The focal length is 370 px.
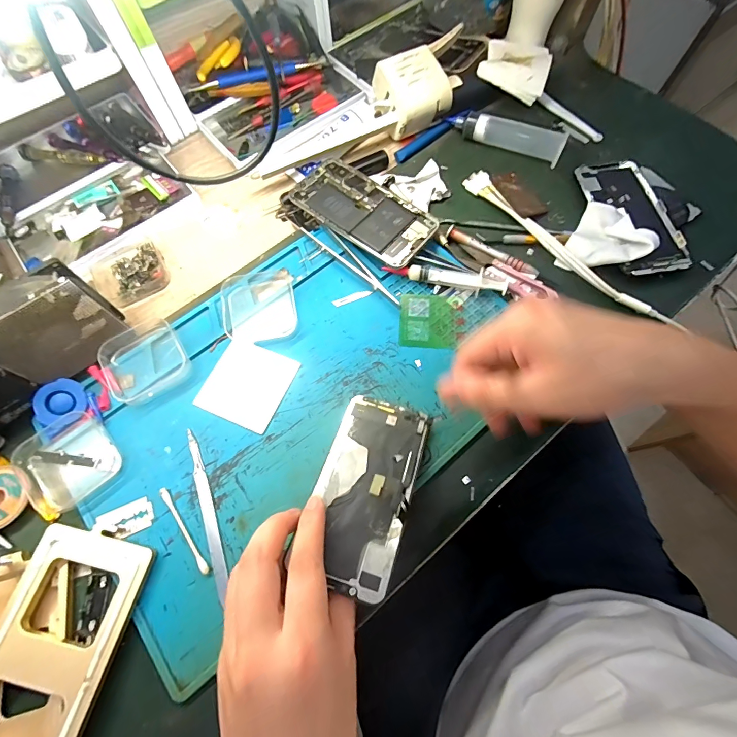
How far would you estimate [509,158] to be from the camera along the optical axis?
15.85 inches

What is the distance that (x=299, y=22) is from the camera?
443 millimetres

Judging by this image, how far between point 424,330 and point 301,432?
0.138 meters

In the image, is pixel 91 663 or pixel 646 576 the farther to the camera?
pixel 646 576

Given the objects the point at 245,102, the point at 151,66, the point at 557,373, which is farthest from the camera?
the point at 245,102

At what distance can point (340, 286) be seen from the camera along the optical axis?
1.150 feet

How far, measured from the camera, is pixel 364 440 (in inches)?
11.11

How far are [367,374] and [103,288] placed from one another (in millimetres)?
278

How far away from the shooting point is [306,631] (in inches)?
7.10

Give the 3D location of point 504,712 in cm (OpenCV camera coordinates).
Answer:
(10.5, 26.5, 28.3)

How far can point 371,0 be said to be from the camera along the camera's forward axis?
20.94 inches

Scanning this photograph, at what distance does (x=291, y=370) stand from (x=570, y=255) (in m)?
0.276

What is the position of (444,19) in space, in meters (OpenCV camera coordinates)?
(0.092, -0.423, 0.445)

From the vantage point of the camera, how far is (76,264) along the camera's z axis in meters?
0.353

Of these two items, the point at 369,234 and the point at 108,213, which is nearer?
the point at 369,234

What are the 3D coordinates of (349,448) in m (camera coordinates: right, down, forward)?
(-0.014, 0.060, 0.276)

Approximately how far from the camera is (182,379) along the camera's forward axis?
31.8cm

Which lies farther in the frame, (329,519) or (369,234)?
(369,234)

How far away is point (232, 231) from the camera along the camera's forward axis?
0.389m

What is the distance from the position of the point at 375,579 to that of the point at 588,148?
484 millimetres

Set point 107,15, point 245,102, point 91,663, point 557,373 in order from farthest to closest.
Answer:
point 245,102 > point 107,15 > point 91,663 > point 557,373

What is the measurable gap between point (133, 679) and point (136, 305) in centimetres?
29.5

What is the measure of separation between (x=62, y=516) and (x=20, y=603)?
0.184 ft
